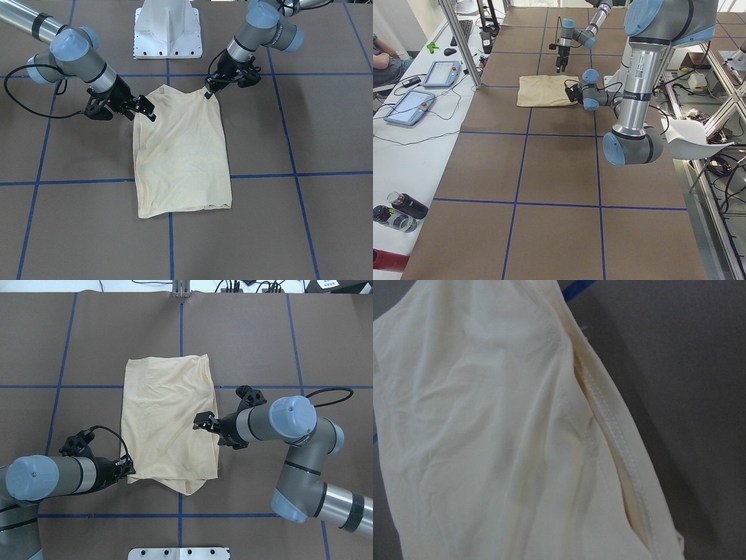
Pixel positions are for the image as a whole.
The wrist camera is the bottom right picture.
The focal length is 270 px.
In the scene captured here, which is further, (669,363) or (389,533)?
(389,533)

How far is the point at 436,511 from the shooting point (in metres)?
0.273

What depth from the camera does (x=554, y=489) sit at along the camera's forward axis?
0.205 meters

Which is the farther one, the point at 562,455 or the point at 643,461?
the point at 562,455

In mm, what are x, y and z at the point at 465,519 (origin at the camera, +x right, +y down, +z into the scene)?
(-90, 96, 257)

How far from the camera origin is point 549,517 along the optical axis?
20.7 centimetres

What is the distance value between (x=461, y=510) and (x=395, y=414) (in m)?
0.143

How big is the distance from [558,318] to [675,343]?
84 mm

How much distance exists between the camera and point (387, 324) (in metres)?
0.300

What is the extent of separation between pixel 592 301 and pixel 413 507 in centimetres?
27.1

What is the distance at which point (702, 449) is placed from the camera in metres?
0.165

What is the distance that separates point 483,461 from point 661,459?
15.1 centimetres

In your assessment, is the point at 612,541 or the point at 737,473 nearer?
the point at 737,473

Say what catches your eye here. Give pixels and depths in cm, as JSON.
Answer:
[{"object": "stitched hem", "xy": [617, 444], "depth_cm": 18.8}]

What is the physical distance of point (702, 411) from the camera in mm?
164

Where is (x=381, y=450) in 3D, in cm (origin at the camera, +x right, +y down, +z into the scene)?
(-21.7, 3.8, 32.7)

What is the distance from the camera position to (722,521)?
161 mm

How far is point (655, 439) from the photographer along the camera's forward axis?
179 millimetres
